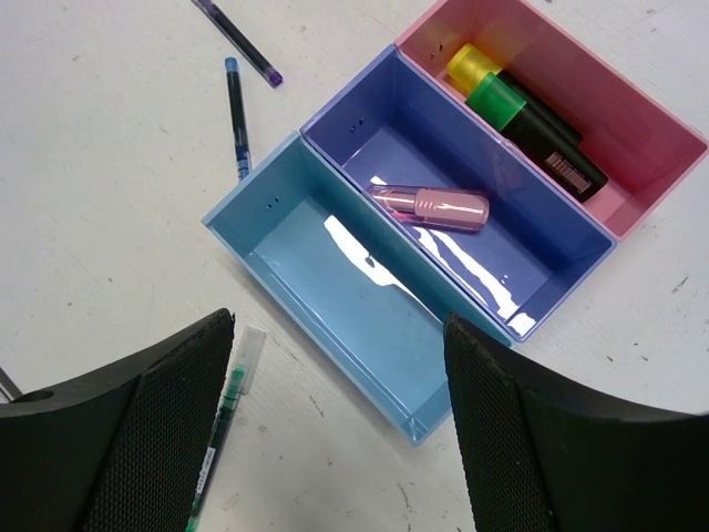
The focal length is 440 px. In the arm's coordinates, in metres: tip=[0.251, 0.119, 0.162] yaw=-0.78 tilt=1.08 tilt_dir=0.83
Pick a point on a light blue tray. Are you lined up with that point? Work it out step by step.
Light blue tray: at (360, 288)
Spot straight below the gripper: (362, 337)
Gap right in the picture ≈ -0.001 m
Gap up in the picture ≈ 0.033 m
Picture right, in the arm's axes = (cos(yaw), sin(yaw)) = (cos(-0.78), sin(-0.78)) = (0.711, -0.703)
Picture up, in the arm's axes = (-sin(yaw), cos(yaw)) = (0.703, 0.711)
Move = gap right × picture right + gap up × picture up = -0.001 × (0.711, -0.703) + 0.033 × (0.703, 0.711) = (0.022, 0.024) m
Target = tip + move = (0.251, 0.119) + (0.022, 0.024) = (0.273, 0.143) m
Length of the move = √(0.022² + 0.024²) = 0.033 m
Lined up (within 0.02 m)? 0.033 ≥ 0.02, so no
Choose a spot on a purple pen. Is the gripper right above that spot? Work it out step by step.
Purple pen: at (233, 32)
Spot straight below the gripper: (362, 337)
Gap right in the picture ≈ -0.101 m
Gap up in the picture ≈ 0.233 m
Picture right, in the arm's axes = (cos(yaw), sin(yaw)) = (cos(-0.78), sin(-0.78)) = (0.711, -0.703)
Picture up, in the arm's axes = (-sin(yaw), cos(yaw)) = (0.703, 0.711)
Move = gap right × picture right + gap up × picture up = -0.101 × (0.711, -0.703) + 0.233 × (0.703, 0.711) = (0.092, 0.237) m
Target = tip + move = (0.251, 0.119) + (0.092, 0.237) = (0.343, 0.356) m
Length of the move = √(0.092² + 0.237²) = 0.254 m
Lined up (within 0.02 m)? 0.254 ≥ 0.02, so no
